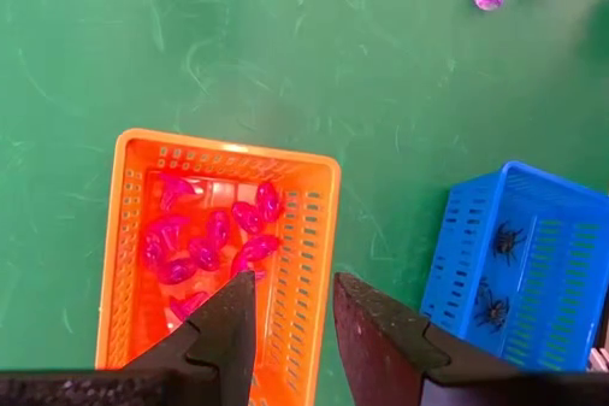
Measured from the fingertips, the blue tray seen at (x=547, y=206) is 27.6 centimeters away.
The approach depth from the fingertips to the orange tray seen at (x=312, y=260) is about 10.0 centimeters.
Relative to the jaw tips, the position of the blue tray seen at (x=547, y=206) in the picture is higher.
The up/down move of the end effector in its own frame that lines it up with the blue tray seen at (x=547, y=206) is 3.4 centimeters down.
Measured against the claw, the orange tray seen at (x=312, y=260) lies right.
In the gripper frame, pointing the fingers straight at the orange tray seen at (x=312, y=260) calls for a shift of 1.8 centimeters right and 4.0 centimeters down.
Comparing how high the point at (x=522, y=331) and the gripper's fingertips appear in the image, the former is lower.
